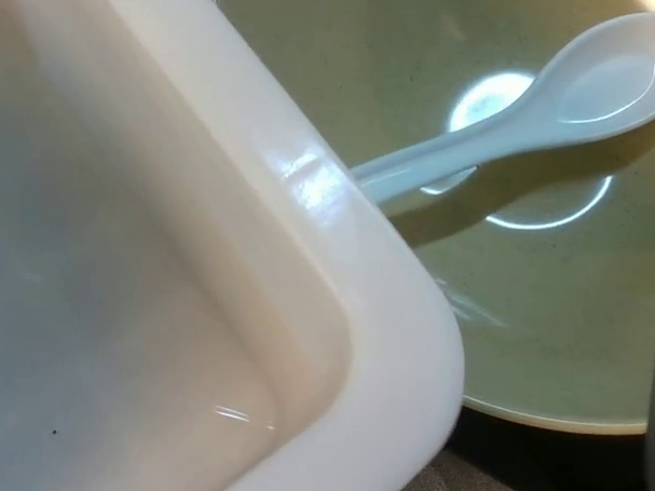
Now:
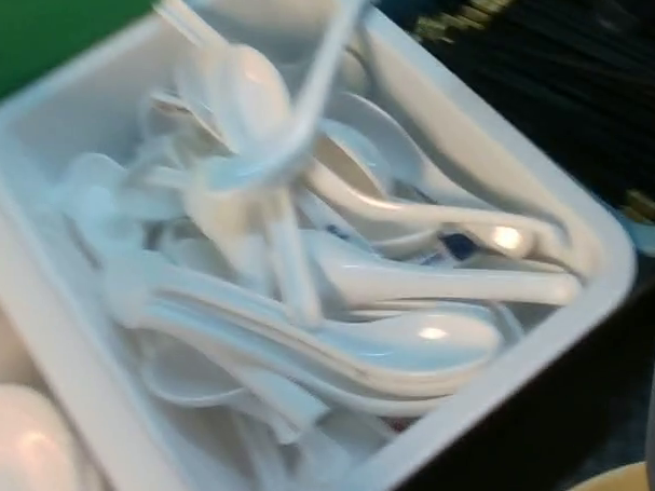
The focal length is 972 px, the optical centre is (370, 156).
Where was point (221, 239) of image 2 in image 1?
out of view
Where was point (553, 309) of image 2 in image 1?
out of view
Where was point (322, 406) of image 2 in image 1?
out of view
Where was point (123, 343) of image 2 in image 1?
out of view
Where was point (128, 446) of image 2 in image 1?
out of view
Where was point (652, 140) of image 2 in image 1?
out of view
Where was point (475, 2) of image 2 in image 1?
out of view
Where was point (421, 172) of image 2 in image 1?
out of view
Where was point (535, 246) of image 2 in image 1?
out of view
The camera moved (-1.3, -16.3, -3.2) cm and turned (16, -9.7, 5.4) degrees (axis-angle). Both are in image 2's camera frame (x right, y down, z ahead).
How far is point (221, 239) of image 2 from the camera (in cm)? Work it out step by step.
In image 1: out of view, so can't triangulate
Depth by eye ≈ 47.9 cm
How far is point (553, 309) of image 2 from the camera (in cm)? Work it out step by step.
In image 1: out of view, so can't triangulate
Depth by eye ≈ 45.4 cm
